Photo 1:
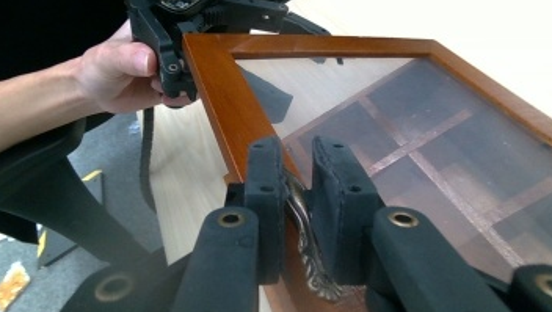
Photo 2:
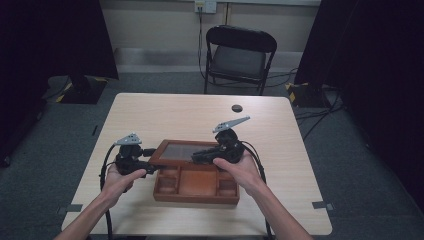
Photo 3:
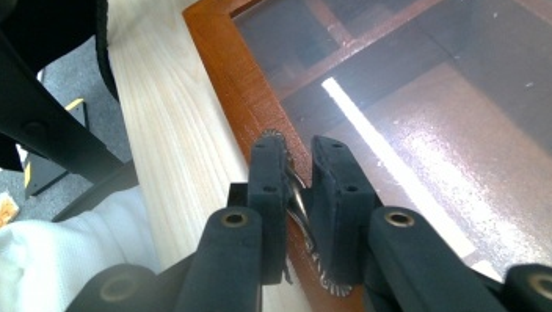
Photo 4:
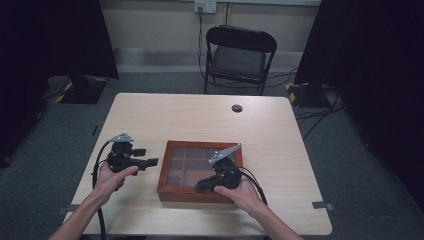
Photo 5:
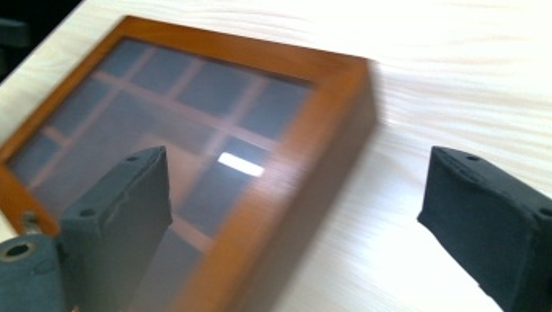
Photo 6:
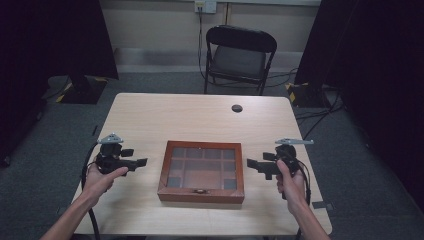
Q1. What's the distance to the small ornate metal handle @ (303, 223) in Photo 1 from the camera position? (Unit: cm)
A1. around 10.4 cm

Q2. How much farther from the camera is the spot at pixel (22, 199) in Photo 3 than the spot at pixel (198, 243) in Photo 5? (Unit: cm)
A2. 120.5 cm

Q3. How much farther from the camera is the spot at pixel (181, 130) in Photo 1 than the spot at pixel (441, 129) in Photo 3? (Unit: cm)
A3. 24.6 cm

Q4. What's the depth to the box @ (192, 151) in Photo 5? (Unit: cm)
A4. around 22.2 cm

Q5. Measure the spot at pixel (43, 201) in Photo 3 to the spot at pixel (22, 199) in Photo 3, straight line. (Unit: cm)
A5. around 12.8 cm

